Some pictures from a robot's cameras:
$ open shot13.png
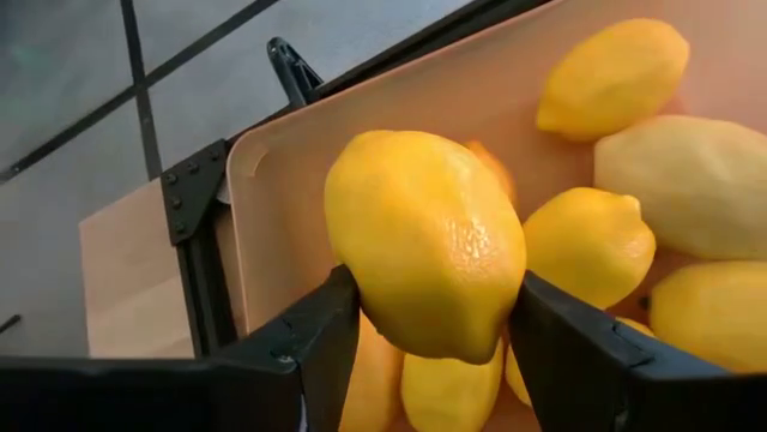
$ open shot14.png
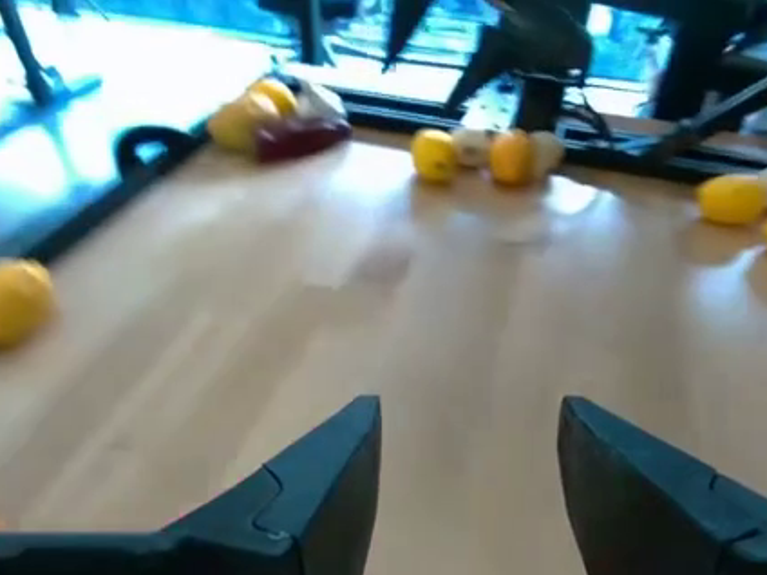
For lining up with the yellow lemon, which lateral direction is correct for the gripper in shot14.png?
left
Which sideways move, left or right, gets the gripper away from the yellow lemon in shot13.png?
left
